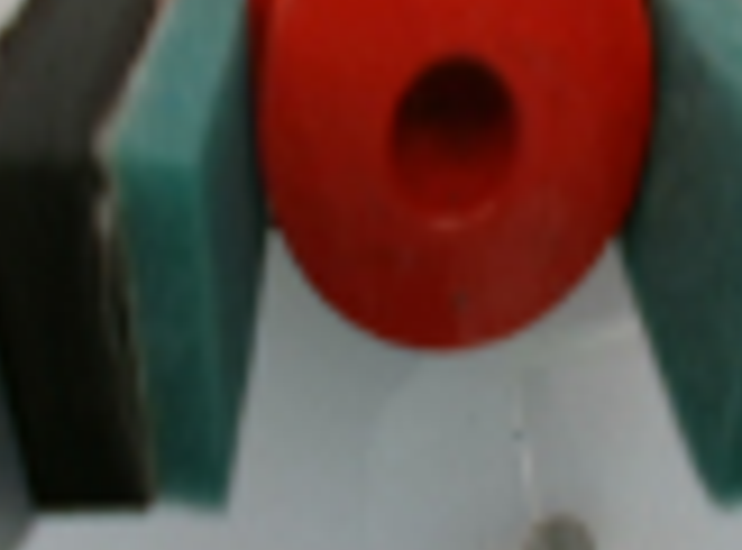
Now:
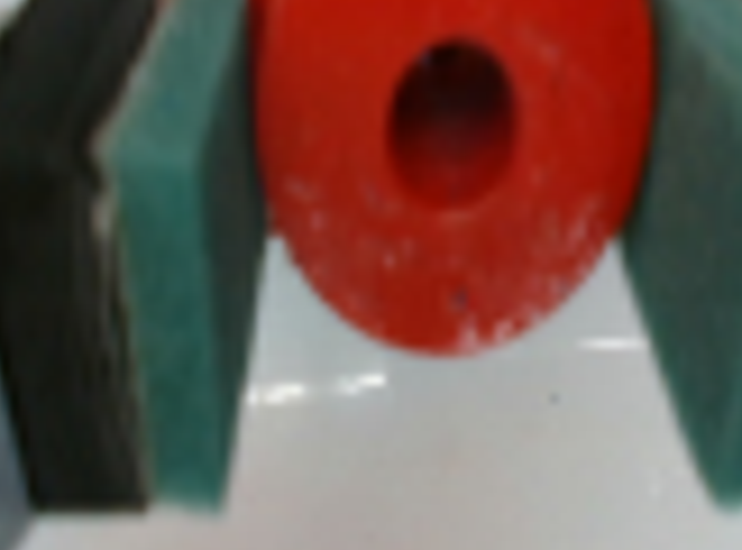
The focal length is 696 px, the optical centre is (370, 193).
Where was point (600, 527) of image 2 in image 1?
out of view
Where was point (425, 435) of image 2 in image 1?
out of view
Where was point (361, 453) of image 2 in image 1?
out of view
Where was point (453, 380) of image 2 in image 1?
out of view
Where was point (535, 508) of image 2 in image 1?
out of view
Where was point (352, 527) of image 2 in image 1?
out of view
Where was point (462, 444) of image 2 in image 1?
out of view
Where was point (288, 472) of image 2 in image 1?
out of view
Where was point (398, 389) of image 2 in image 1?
out of view
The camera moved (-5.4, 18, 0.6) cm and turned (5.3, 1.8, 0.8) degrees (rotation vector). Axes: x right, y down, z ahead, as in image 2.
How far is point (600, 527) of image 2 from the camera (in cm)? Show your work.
In image 1: out of view, so can't triangulate
Depth ≈ 38.9 cm
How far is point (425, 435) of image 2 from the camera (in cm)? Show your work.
In image 1: out of view, so can't triangulate
Depth ≈ 36.8 cm
